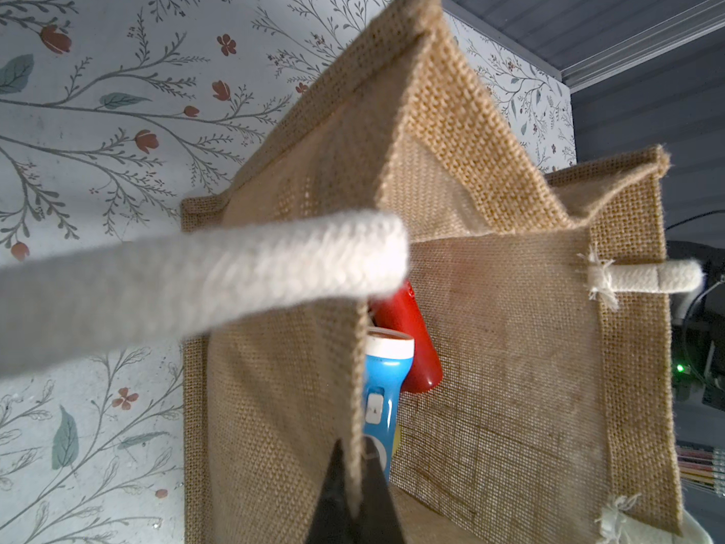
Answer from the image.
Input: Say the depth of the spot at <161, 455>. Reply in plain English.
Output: 24.6 cm or so.
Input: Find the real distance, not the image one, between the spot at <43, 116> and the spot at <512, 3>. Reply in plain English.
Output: Looks like 62.2 cm.
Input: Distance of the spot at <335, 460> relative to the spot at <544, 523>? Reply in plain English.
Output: 20.7 cm or so.
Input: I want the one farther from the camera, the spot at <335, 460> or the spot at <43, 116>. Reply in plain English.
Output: The more distant is the spot at <43, 116>.
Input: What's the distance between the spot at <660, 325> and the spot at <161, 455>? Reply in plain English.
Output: Around 31.7 cm.
